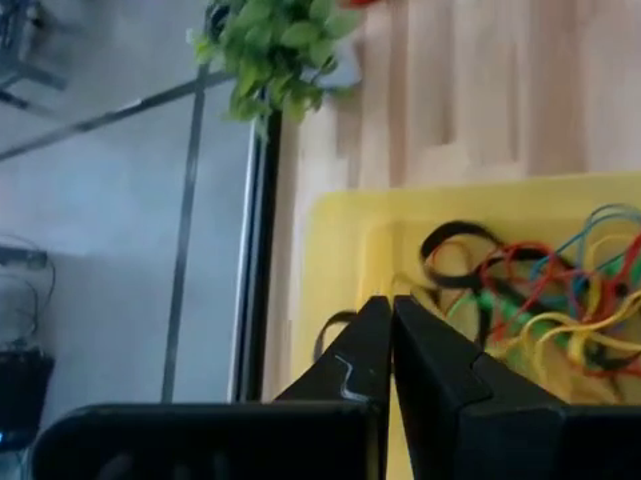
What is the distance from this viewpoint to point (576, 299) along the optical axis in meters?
0.238

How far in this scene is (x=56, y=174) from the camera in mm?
3025

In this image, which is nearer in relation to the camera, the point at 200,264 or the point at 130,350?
the point at 200,264

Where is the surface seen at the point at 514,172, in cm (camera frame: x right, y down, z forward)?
(13.9, -4.8, 29.7)

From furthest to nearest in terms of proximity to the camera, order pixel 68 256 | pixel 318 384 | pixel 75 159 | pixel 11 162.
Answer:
pixel 11 162 → pixel 75 159 → pixel 68 256 → pixel 318 384

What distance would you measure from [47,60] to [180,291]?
260.8 centimetres

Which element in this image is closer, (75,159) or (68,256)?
(68,256)

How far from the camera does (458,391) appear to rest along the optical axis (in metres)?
0.060

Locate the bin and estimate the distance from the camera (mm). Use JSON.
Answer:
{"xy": [345, 219], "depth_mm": 348}

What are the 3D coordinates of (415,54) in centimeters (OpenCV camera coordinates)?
(8.3, -16.1, 36.7)

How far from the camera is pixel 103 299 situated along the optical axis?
7.852 ft

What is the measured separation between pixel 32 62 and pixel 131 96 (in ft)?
5.365

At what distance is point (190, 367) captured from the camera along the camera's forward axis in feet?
6.130

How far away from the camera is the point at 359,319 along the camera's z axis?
89 mm

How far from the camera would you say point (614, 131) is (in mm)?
262

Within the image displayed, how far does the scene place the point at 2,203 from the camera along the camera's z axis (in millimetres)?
3465

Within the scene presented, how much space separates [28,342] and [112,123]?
4.714 ft

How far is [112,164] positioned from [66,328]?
0.971 meters
